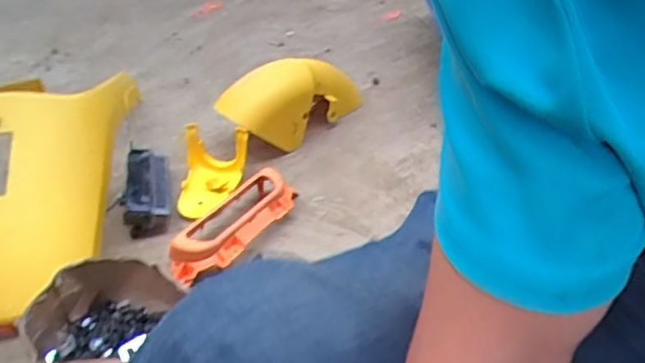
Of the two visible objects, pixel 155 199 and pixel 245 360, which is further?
pixel 155 199

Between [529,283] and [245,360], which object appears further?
[245,360]

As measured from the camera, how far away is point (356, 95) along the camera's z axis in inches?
49.41

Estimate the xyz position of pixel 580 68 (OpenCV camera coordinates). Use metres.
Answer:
(0.086, -0.038, 0.195)

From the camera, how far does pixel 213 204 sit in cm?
103.8

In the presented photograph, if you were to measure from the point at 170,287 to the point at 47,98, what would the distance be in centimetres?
38.9

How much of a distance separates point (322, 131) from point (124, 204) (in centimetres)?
41.1

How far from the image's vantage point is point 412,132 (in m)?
1.18

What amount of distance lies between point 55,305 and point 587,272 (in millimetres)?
703

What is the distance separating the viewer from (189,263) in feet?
2.82

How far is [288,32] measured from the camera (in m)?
1.68

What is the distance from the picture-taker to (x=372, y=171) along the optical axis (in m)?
1.08

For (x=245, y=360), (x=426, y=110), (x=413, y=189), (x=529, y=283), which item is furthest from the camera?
(x=426, y=110)

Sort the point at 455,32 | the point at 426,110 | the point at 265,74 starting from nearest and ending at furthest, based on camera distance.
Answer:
the point at 455,32 < the point at 265,74 < the point at 426,110

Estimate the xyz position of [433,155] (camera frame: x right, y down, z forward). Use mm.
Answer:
(211, -49, 1109)

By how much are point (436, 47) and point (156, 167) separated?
0.81m

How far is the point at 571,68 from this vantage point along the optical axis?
0.638 ft

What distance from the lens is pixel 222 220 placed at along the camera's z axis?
3.300ft

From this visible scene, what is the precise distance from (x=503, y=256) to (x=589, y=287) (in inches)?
1.47

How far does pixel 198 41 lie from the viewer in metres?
1.61

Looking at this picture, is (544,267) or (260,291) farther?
(260,291)

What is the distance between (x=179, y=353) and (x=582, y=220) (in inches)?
9.33

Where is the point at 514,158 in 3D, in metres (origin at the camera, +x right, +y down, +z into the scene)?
(0.073, -0.009, 0.224)
